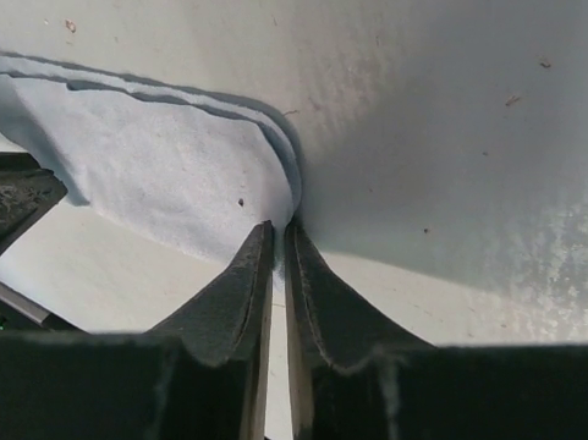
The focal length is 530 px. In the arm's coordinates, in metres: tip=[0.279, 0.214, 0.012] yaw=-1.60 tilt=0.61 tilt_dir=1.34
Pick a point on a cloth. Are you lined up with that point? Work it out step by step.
Cloth: at (154, 161)
Going straight down, the gripper lands at: (283, 228)
Offset right in the picture ≈ -0.047 m
Offset up in the picture ≈ 0.004 m
Picture right, in the arm's axes = (cos(yaw), sin(yaw)) = (cos(-1.60), sin(-1.60)) = (-0.029, -1.000)
Picture up, in the arm's axes = (-sin(yaw), cos(yaw)) = (1.000, -0.029)
Move = offset right × picture right + offset up × picture up = -0.047 × (-0.029, -1.000) + 0.004 × (1.000, -0.029) = (0.005, 0.047) m
New position = tip + move = (0.279, 0.214) + (0.005, 0.047) = (0.284, 0.261) m
Length of the move = √(0.005² + 0.047²) = 0.047 m
Lined up (within 0.02 m)? 0.047 ≥ 0.02, so no
